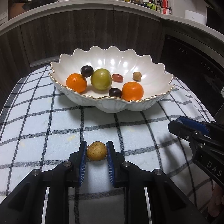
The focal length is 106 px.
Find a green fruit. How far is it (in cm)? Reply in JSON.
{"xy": [101, 81], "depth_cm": 20.5}
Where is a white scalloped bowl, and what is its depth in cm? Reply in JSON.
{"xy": [152, 103], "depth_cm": 14.5}
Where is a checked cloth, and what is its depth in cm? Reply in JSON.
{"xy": [37, 124], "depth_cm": 17.9}
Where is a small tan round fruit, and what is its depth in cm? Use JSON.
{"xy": [96, 153], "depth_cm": 10.5}
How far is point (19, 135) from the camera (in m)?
0.16
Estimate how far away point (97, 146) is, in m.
0.11
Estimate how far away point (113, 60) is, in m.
0.31
